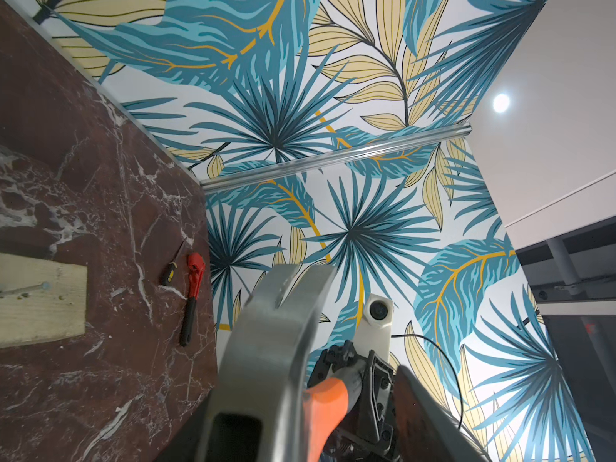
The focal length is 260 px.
Q: As seen in the photo, which lies farther from the camera: the point at (14, 215) or the screwdriver at (172, 267)?
A: Probably the screwdriver at (172, 267).
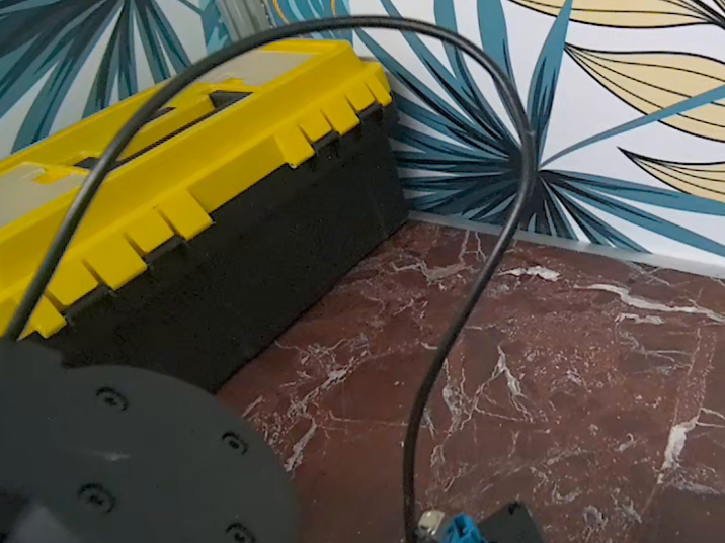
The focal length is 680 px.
Q: As seen in the photo, which lies farther from the camera: the point at (718, 494) or the round black joint cap at (132, 448)?
A: Probably the point at (718, 494).
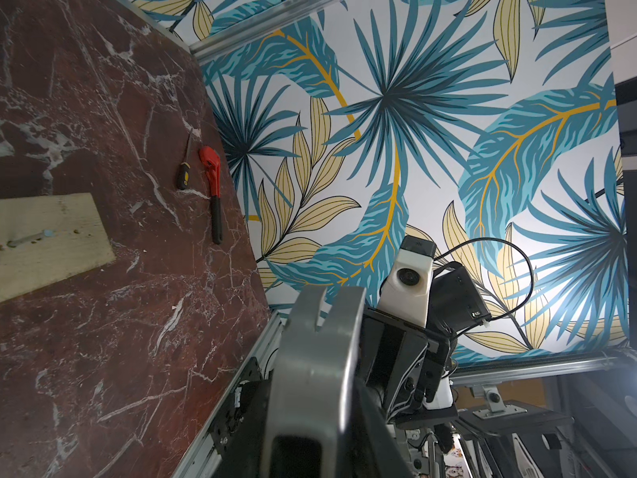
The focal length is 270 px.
Q: As seen in the photo, which lies farther from the camera: the small screwdriver at (184, 173) or the wooden block at (12, 244)?
A: Probably the small screwdriver.
